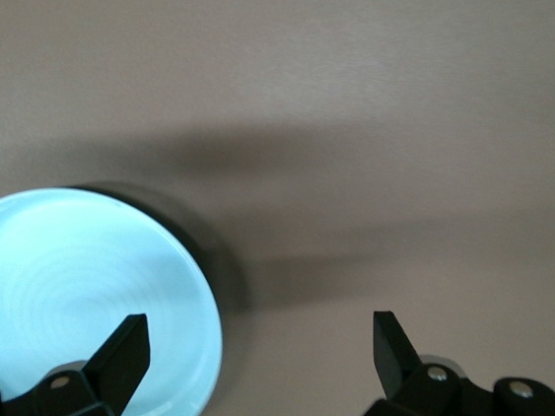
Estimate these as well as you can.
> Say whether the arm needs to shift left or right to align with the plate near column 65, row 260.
left
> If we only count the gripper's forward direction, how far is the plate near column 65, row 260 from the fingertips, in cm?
8.0 centimetres
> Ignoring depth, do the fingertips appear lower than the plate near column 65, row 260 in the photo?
yes
